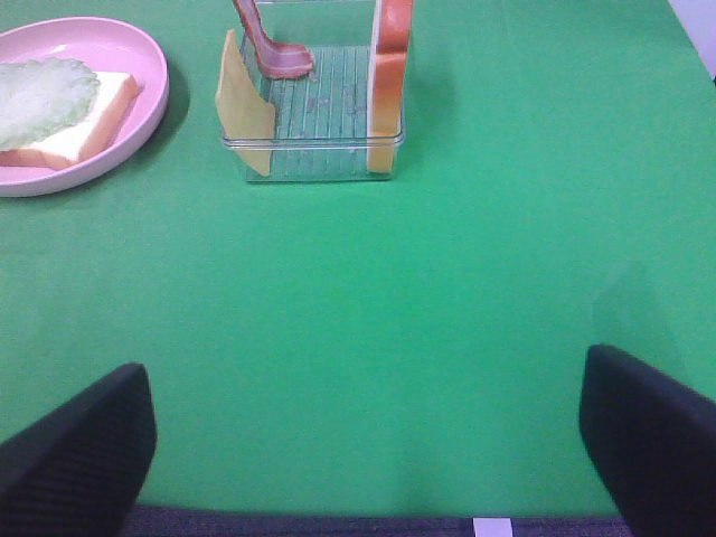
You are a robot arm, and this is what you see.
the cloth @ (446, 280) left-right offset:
Right 6.4 centimetres.
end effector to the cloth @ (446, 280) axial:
23.9 centimetres.
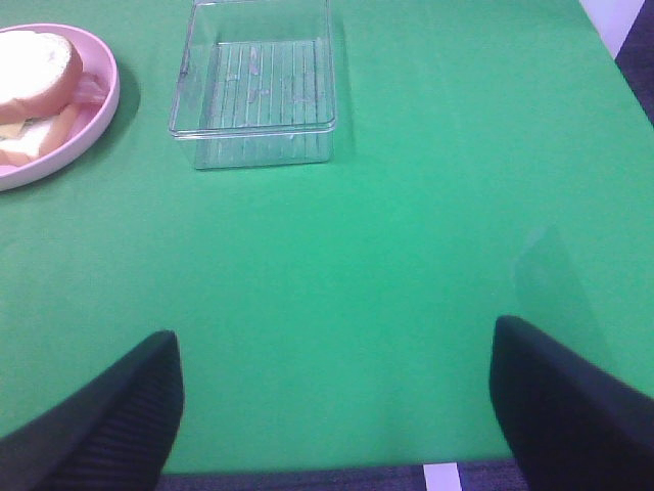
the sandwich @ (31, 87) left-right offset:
Left 23.6 centimetres.
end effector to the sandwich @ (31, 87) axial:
34.2 centimetres.
